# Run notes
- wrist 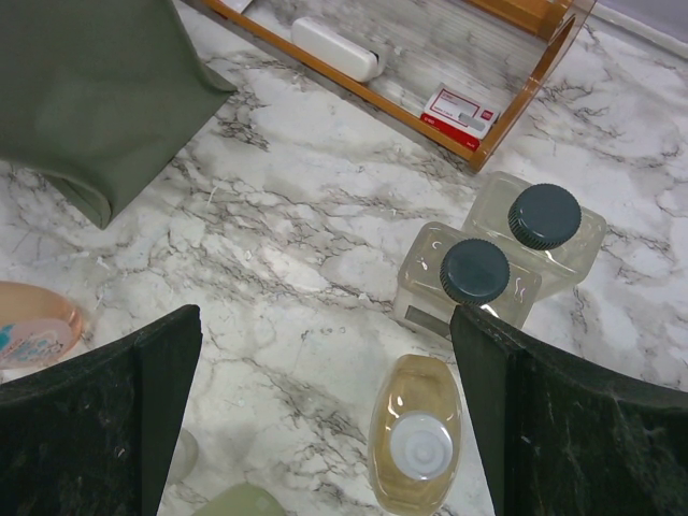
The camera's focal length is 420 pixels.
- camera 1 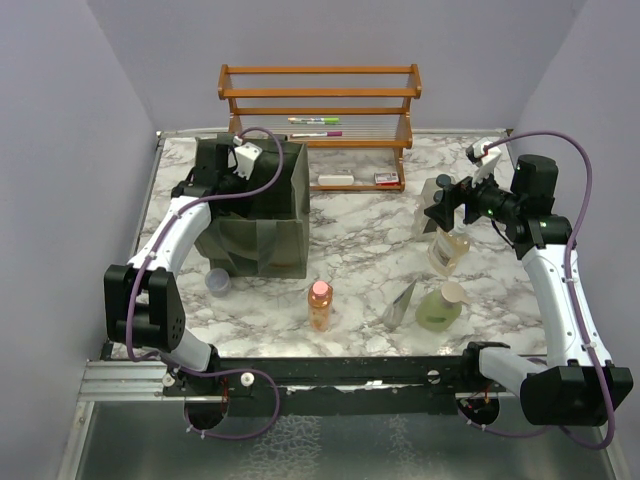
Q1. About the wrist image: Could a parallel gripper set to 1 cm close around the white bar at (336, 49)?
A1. no

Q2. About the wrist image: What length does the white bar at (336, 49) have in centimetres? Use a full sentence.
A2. The physical length of the white bar at (336, 49) comes to roughly 10.8 cm.

